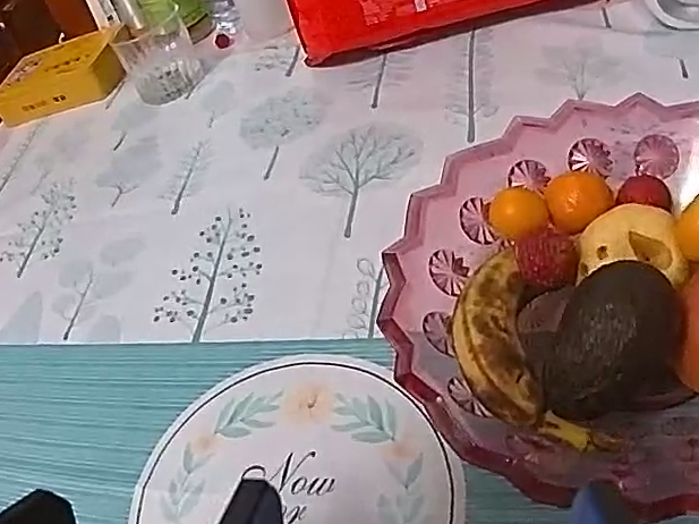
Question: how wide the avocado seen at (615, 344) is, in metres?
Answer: ~0.056 m.

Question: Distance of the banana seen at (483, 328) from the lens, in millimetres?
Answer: ~338 mm.

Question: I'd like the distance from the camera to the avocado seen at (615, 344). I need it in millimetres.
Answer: ~302 mm.

